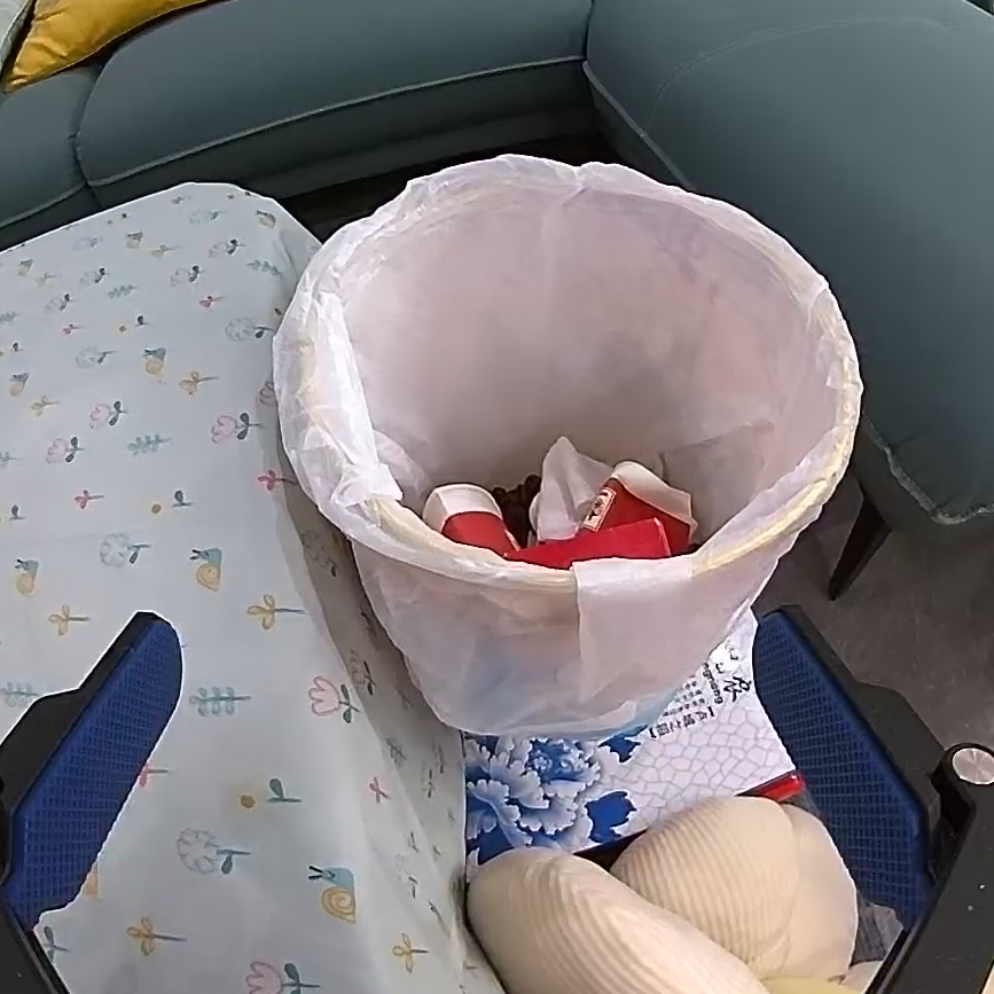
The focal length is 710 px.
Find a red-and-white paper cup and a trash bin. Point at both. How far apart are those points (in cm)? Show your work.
Red-and-white paper cup: at (461, 513), depth ≈ 39.7 cm
Trash bin: at (518, 306), depth ≈ 41.7 cm
Difference in the image plane ≈ 12.4 cm
Depth difference = 41.7 − 39.7 = 2.0 cm
Distance = √(difference in the image plane² + depth difference²) = √(12.4² + 2.0²) = 12.6 cm
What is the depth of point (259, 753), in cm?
21.8
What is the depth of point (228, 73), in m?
0.767
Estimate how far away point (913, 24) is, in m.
0.630
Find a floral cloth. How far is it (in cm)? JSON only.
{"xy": [65, 409], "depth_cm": 33.4}
